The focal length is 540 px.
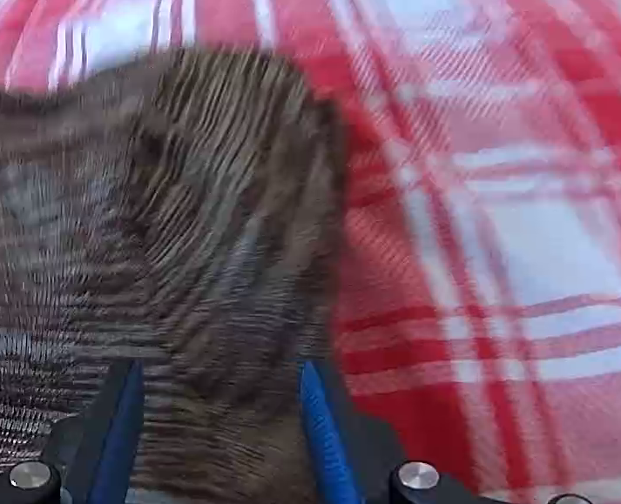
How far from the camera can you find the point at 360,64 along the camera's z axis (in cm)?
22.5

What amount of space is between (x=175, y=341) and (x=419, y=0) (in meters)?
0.212

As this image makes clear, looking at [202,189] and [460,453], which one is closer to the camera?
[460,453]

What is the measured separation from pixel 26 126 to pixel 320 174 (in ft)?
0.403

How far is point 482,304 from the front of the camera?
0.152 metres

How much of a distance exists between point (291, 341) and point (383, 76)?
13.1 cm

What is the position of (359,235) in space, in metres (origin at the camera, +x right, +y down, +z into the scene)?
(0.016, -0.005, 0.172)

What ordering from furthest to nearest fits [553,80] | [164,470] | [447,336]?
[553,80] → [447,336] → [164,470]

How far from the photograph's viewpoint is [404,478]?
7.6 centimetres

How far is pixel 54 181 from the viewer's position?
0.568 feet

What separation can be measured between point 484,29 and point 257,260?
0.169 meters

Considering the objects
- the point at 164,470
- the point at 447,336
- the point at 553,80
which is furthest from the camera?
the point at 553,80

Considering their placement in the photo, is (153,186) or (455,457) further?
(153,186)

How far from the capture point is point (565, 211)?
16.9 cm

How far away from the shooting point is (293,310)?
5.63 inches

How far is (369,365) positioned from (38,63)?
0.253 metres

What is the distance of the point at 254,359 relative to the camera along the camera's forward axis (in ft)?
0.436

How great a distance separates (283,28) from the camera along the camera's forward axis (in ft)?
0.815

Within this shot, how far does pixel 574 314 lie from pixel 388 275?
59 mm

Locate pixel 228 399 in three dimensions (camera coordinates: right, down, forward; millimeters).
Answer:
(-19, 36, 127)

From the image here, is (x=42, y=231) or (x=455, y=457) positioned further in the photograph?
(x=42, y=231)

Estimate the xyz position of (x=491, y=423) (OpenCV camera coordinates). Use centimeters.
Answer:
(4.8, 4.4, 13.0)

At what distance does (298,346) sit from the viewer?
0.137 metres
